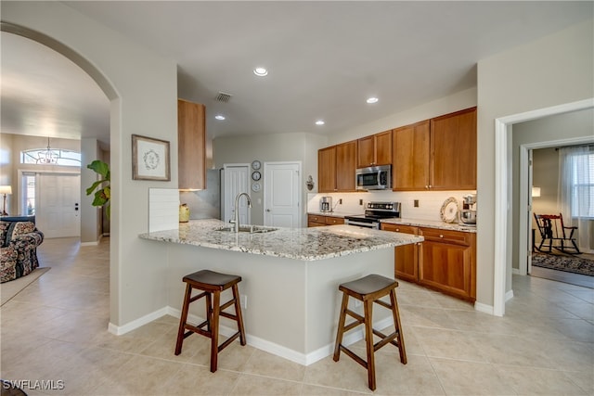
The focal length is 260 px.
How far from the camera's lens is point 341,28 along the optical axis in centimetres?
218

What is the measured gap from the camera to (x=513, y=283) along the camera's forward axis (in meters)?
3.66

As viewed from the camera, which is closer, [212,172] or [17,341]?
[17,341]

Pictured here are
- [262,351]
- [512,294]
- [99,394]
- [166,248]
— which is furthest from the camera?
[512,294]

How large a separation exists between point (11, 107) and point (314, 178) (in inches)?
209

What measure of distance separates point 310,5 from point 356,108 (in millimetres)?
2424

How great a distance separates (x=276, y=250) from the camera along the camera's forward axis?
1724 millimetres

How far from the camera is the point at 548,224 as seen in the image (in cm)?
566

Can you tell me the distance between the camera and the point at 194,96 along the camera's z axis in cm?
362

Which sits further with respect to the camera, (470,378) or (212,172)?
(212,172)

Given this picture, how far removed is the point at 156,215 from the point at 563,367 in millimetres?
3560

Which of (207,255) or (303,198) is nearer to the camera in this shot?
(207,255)

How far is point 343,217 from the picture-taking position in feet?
15.6

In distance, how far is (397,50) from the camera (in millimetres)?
2500

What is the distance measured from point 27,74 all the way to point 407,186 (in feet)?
16.6

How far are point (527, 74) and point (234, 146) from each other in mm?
5371

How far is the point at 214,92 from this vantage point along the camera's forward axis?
11.3 feet

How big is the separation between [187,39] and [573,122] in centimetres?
510

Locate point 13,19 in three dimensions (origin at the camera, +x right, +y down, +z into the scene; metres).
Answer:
(-1.87, -1.17, 1.69)

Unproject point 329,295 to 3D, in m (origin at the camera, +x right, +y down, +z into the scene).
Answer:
(0.25, 0.77, 2.02)

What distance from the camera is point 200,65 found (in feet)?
9.11

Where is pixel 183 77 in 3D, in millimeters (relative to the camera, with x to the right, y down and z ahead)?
(-1343, -1425, 3035)

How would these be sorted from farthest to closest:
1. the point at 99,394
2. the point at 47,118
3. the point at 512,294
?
the point at 47,118 → the point at 512,294 → the point at 99,394
